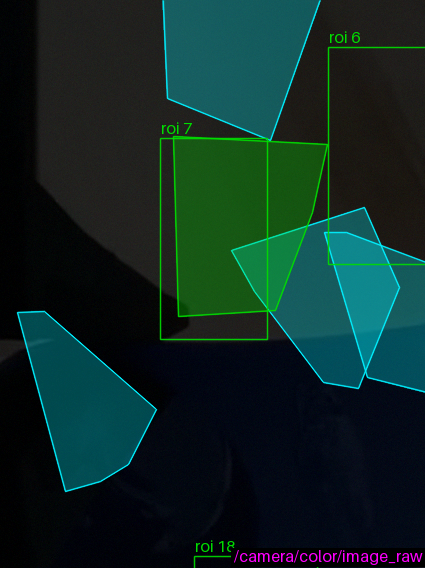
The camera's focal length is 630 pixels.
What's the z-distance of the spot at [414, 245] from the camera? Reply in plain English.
It's about 16.3 cm away.
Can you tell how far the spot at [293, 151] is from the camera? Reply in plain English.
The spot at [293, 151] sits about 16.7 cm away.
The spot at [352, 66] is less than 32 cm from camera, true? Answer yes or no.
yes
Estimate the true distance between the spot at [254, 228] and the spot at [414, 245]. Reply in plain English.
The distance is about 4.4 cm.
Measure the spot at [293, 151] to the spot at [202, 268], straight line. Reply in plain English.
Straight line: 4.2 cm.
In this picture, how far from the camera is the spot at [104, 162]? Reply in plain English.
It's 18.3 cm away.
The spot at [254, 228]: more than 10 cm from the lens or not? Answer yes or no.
yes
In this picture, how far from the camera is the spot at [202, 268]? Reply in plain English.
18.1 cm, roughly.
